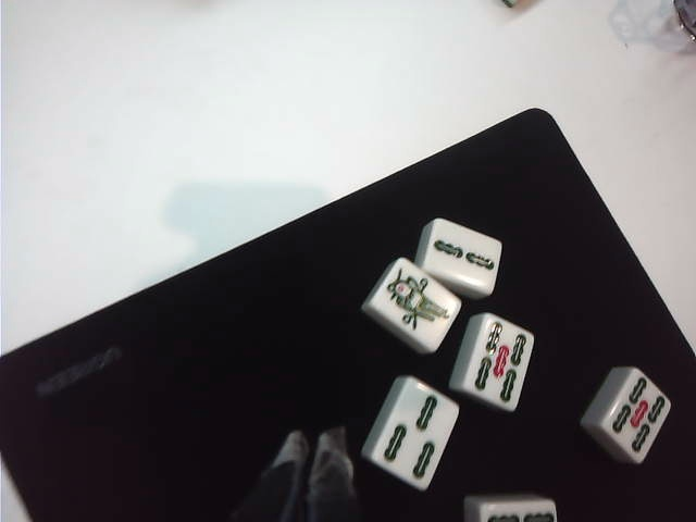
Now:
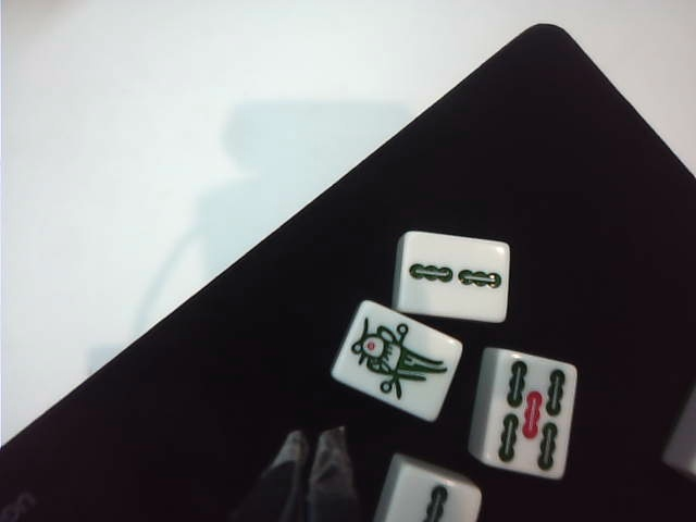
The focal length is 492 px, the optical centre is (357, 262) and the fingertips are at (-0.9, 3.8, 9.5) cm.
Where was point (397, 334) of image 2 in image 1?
[420, 285]
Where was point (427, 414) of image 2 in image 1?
[431, 345]
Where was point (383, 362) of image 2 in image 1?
[407, 301]
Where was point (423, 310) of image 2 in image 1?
[440, 273]
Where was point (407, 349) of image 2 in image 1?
[425, 296]
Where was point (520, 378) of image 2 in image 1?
[496, 334]
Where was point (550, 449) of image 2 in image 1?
[510, 388]
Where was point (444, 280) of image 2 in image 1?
[456, 256]
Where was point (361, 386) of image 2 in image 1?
[389, 315]
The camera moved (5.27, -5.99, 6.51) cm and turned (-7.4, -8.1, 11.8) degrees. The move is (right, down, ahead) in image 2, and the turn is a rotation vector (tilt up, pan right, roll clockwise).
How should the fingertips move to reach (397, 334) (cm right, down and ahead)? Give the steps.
Match in image 1: (420, 285)
Lens distortion: small
With the camera's turn undone = (420, 285) rotated by (7.4, 8.1, -11.8) degrees = (489, 200)
Parallax in y = 200 - 334 = -134 px
Pixels from centre = 200 - 262 = -62 px
Depth = (focal length · move down - pixels from centre · move ahead) / parallax = (492 · (-5.99) - (-62) · 6.51) / (-134) = (-2947.08 - (-403.62)) / (-134) = -2543.46 / (-134) = 19.0 cm
Right of the camera = (x - centre x) · depth / focal length = (397 - 357) · 19.0 / 492 = 1.5 cm
Down from the camera = (y - centre y) · depth / focal length = (334 - 262) · 19.0 / 492 = 2.8 cm
Offset = (right, down, depth) - fingertips = (1.5, 2.8, 19.0) - (-0.9, 3.8, 9.5) = (2.4, -1.0, 9.5) cm
Between the fingers? no
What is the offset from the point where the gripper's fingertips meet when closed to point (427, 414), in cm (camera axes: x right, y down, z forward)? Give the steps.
Match in image 1: (431, 345)
Lens distortion: small
With the camera's turn undone = (431, 345) rotated by (7.4, 8.1, -11.8) degrees = (512, 258)
Parallax in y = 258 - 414 = -156 px
Pixels from centre = 258 - 262 = -4 px
Depth = (focal length · move down - pixels from centre · move ahead) / parallax = (492 · (-5.99) - (-4) · 6.51) / (-156) = (-2947.08 - (-26.04)) / (-156) = -2921.04 / (-156) = 18.7 cm
Right of the camera = (x - centre x) · depth / focal length = (427 - 357) · 18.7 / 492 = 2.7 cm
Down from the camera = (y - centre y) · depth / focal length = (414 - 262) · 18.7 / 492 = 5.8 cm
Offset = (right, down, depth) - fingertips = (2.7, 5.8, 18.7) - (-0.9, 3.8, 9.5) = (3.6, 2.0, 9.2) cm
Between the fingers? no
